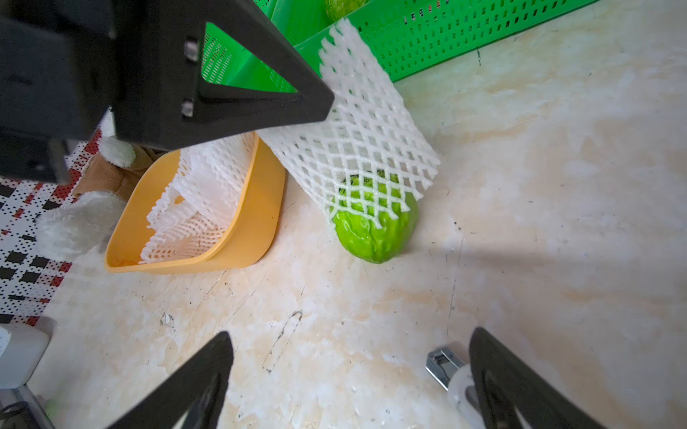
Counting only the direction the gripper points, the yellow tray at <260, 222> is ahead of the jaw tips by 6 inches.
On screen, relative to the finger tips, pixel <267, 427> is lower.
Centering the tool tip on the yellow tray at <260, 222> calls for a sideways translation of 4 inches left.
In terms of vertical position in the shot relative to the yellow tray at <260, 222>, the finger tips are further down.
